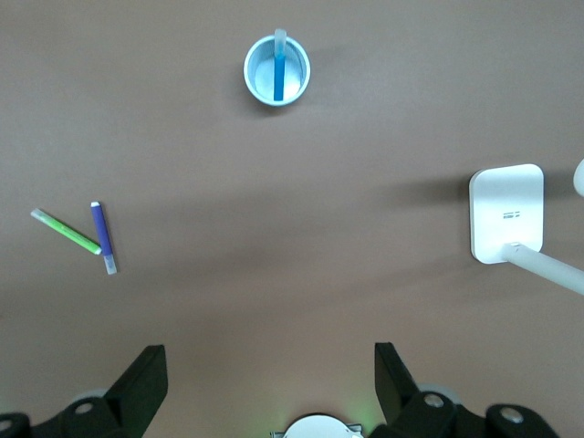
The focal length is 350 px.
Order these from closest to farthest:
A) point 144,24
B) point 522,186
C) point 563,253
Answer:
point 144,24
point 522,186
point 563,253

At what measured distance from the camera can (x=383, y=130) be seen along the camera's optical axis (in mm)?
591

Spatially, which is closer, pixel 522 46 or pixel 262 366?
pixel 522 46

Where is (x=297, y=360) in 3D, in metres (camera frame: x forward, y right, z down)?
(0.688, 0.007, 0.274)

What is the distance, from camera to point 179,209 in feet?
2.04

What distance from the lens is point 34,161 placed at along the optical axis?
0.60 metres

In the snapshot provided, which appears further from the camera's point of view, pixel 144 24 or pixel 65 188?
pixel 65 188

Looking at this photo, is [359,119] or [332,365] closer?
[359,119]

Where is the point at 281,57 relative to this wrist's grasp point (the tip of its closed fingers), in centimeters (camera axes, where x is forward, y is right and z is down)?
(32.8, -0.7, -28.7)

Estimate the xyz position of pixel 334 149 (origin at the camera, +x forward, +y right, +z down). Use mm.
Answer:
(598, 68, -121)

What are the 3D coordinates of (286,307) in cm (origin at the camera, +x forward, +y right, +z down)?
(66.3, -1.5, 16.2)

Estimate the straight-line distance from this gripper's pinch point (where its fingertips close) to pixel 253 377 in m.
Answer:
0.59

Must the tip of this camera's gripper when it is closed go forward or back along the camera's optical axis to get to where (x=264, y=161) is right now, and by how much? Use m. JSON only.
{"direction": "forward", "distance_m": 0.440}

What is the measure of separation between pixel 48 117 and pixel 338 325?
0.63 meters

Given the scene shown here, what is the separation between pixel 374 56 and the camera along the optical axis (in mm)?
565

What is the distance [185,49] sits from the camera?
564 millimetres

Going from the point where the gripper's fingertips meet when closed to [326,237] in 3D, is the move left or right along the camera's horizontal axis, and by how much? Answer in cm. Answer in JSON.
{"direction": "right", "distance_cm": 6.8}

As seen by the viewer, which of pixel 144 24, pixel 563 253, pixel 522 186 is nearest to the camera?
pixel 144 24

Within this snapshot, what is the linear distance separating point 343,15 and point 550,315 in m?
0.66

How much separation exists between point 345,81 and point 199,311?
0.49 metres

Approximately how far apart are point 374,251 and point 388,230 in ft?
0.15

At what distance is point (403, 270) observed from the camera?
0.65 m

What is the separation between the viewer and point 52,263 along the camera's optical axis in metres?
0.65

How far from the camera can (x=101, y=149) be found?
23.59 inches

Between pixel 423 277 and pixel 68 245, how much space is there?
65.2 cm

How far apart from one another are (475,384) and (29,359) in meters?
0.89

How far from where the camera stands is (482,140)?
0.59m
